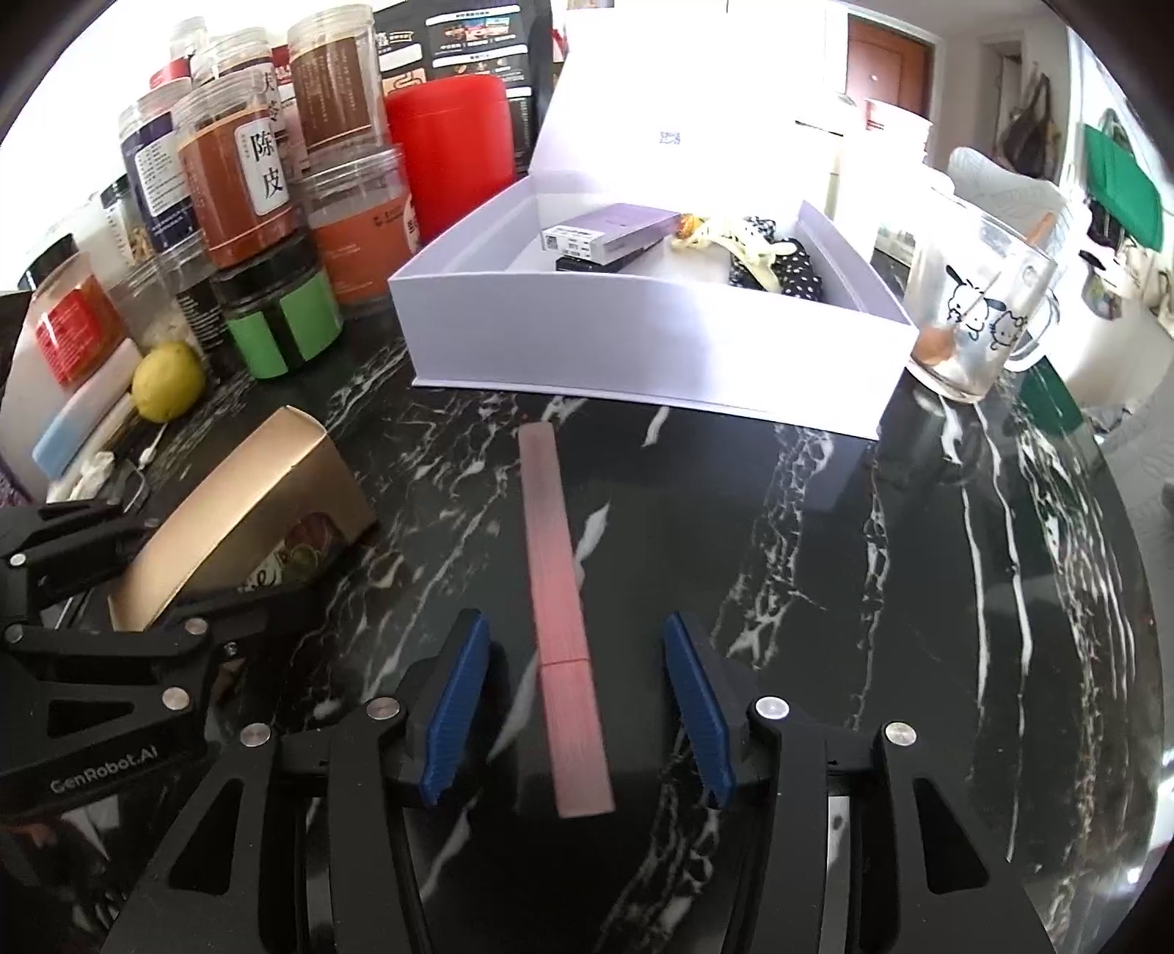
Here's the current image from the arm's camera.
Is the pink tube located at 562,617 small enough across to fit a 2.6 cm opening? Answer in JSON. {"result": true}
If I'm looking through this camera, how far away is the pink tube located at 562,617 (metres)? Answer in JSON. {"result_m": 0.131}
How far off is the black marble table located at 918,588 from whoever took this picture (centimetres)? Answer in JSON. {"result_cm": 12.6}
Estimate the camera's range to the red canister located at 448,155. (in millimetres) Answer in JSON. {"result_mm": 235}
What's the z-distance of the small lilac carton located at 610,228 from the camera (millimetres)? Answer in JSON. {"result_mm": 235}
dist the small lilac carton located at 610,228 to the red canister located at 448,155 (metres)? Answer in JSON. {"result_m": 0.131}
